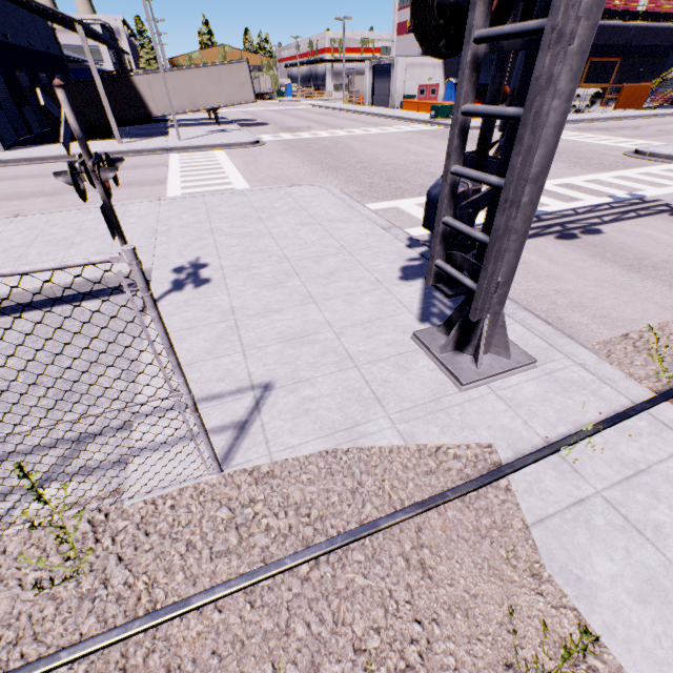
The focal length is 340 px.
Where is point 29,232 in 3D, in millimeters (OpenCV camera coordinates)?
(-7387, -2496, 8109)

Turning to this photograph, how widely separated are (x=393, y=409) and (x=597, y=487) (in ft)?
6.04

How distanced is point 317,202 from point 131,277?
5495mm

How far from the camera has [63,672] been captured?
1.95 m

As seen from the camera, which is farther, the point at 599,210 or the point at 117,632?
the point at 599,210

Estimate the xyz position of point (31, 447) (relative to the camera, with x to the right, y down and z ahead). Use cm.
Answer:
(-317, 115, 350)

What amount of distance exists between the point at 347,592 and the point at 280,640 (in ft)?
1.58

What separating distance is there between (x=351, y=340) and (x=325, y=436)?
1.58m

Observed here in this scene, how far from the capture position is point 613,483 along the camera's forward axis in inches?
114

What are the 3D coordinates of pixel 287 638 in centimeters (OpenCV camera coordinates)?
(-30, 185, 206)

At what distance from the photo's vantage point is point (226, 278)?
6.07 m

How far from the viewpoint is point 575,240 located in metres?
7.89

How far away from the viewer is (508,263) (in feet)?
11.1

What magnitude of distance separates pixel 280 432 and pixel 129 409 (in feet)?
6.33

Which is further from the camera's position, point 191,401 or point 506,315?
point 506,315

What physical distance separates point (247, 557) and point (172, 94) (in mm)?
33325

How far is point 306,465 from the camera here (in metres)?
3.06

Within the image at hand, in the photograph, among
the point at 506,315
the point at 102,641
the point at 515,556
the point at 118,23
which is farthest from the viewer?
the point at 118,23

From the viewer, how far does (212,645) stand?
204 cm

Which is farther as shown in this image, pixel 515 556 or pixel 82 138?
pixel 82 138

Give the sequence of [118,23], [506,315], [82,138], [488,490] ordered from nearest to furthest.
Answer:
[488,490] → [82,138] → [506,315] → [118,23]

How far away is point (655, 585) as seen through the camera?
231 cm

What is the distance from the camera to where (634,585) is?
2314mm
